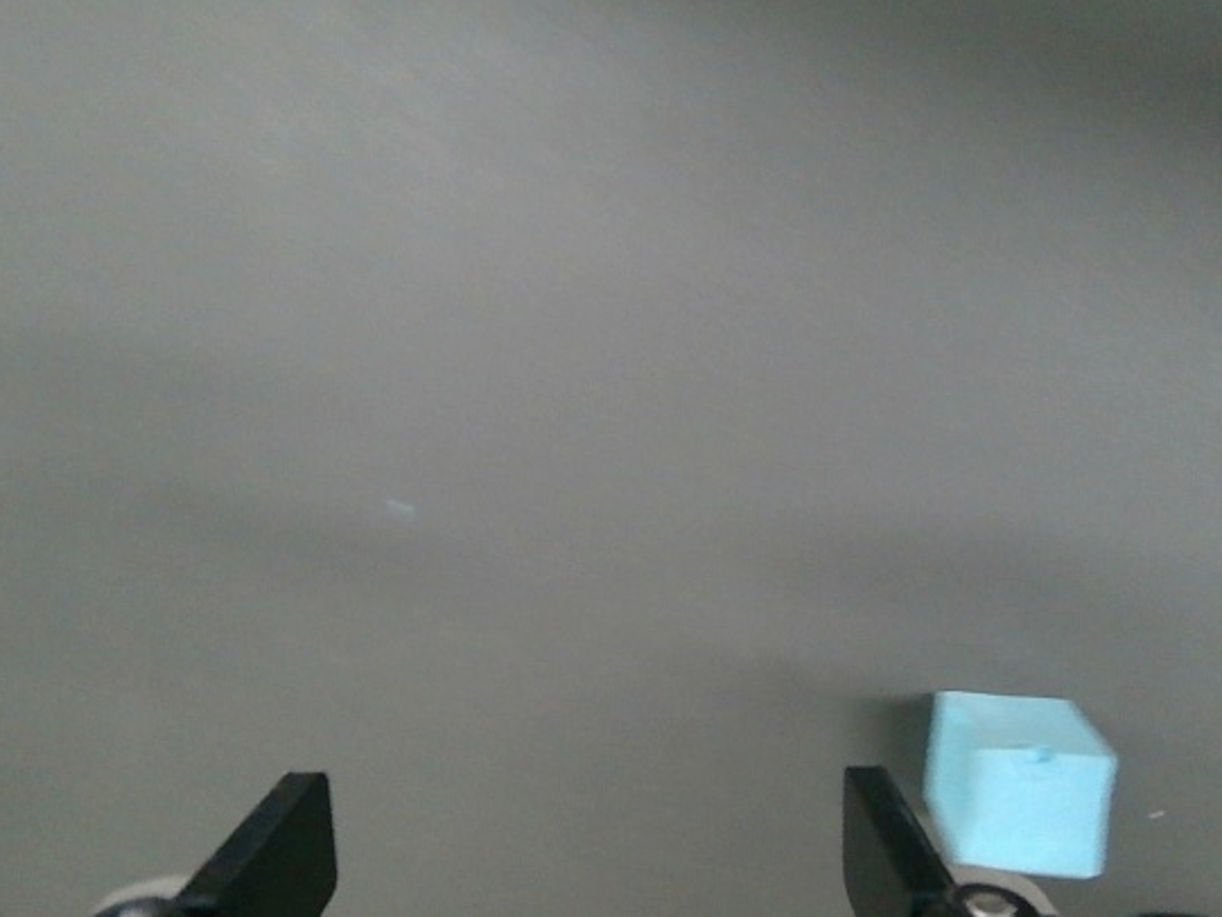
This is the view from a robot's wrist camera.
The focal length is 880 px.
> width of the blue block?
Roughly 3.3 in.
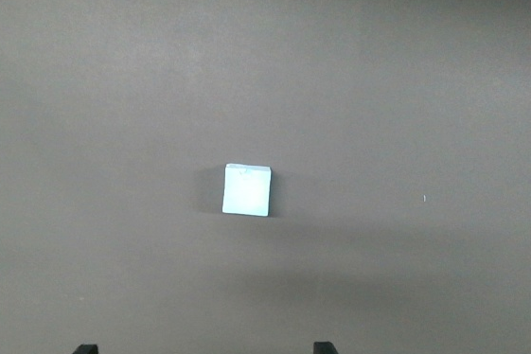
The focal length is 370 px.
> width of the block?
Roughly 2.2 in.
